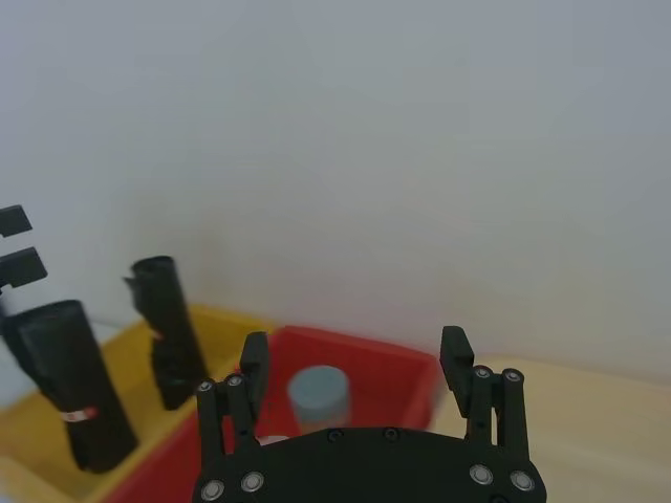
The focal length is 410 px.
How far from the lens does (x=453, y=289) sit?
36.6 centimetres

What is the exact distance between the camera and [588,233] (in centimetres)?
29.5

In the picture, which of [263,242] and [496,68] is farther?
[263,242]

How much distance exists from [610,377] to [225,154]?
0.395 metres

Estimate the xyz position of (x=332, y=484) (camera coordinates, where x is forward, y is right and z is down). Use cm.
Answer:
(9.6, -0.1, 5.5)

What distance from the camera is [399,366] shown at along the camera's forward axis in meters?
0.396

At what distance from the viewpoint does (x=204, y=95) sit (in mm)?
401

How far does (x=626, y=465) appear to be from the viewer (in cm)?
32.0

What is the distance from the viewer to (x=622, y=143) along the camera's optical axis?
26.6 cm

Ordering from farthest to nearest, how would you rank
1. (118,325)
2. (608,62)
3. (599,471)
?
(118,325) → (599,471) → (608,62)

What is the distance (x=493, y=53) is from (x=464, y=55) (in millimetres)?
19

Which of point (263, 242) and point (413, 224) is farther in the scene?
point (263, 242)

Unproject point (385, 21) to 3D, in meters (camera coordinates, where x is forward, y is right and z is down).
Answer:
(0.299, 0.035, -0.168)

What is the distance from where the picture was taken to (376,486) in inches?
3.74

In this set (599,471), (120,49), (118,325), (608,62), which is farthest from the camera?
(118,325)

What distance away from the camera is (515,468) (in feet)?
0.326

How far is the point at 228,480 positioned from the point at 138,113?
44.4 centimetres

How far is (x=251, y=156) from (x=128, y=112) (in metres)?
0.162

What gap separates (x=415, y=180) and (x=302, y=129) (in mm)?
112

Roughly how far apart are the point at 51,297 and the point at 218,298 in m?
0.384

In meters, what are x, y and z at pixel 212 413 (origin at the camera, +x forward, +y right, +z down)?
(0.134, -0.041, 0.053)

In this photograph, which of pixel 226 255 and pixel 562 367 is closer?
pixel 562 367

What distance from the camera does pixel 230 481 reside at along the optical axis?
0.325 feet
